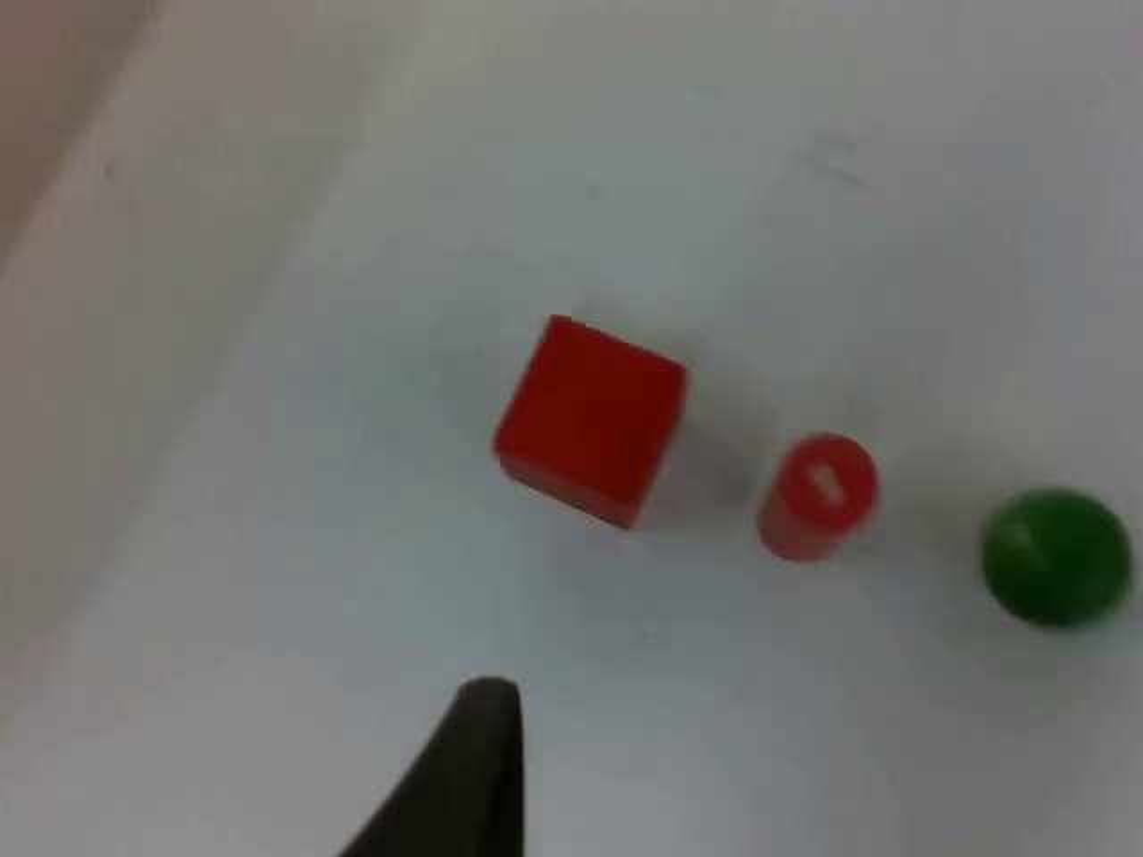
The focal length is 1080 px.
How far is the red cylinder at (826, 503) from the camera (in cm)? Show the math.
Real size ≈ 2.7 cm
Endpoints: (777, 479), (863, 522)
Apparent size = √((863 - 777)² + (522 - 479)²) = 96 px
Distance = focal length × real size / apparent size = 1080 × 2.7 / 96 = 30.4 cm
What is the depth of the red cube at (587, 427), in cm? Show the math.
Real size ≈ 5.6 cm
Endpoints: (557, 497), (624, 344)
Apparent size = √((624 - 557)² + (497 - 344)²) = 167 px
Distance = focal length × real size / apparent size = 1080 × 5.6 / 167 = 36.2 cm
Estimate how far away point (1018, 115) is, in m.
0.413
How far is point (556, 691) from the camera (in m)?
0.369
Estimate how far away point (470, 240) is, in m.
0.414
